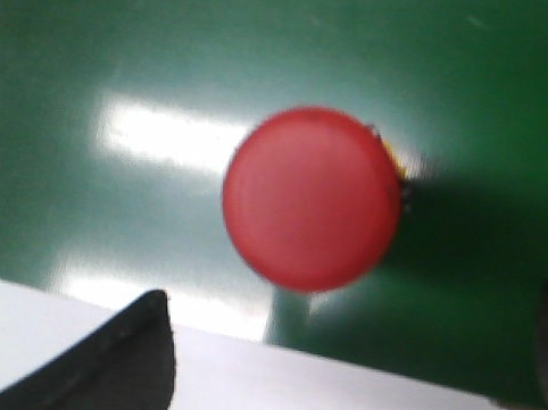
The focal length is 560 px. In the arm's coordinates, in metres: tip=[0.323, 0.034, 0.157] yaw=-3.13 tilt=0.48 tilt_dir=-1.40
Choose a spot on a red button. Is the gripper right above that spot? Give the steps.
Red button: pixel (312, 192)
Going straight down, the gripper lands at: (382, 294)
Offset right in the picture ≈ -0.007 m
Offset up in the picture ≈ 0.027 m
Picture right, in the arm's axes = (cos(yaw), sin(yaw)) = (cos(-3.13), sin(-3.13)) = (-1.000, -0.012)
Picture up, in the arm's axes = (-sin(yaw), cos(yaw)) = (0.012, -1.000)
Move = offset right × picture right + offset up × picture up = -0.007 × (-1.000, -0.012) + 0.027 × (0.012, -1.000) = (0.007, -0.027) m
Target = tip + move = (0.323, 0.034) + (0.007, -0.027) = (0.330, 0.007) m
Length of the move = √(0.007² + (-0.027)²) = 0.028 m
Lined up (within 0.02 m)? 0.028 ≥ 0.02, so no
